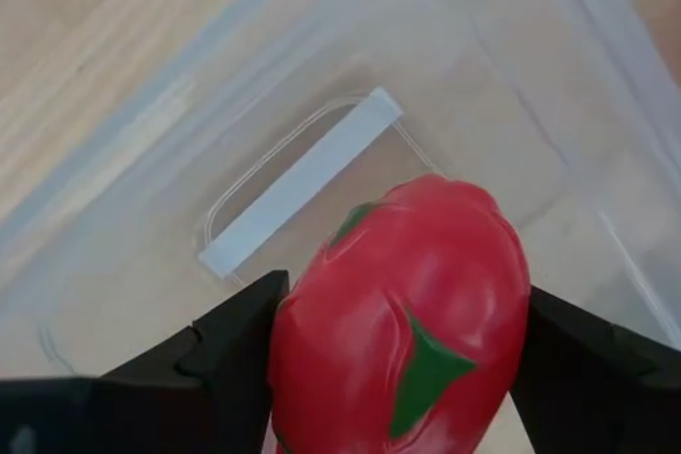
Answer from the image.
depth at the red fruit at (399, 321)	7.4 centimeters
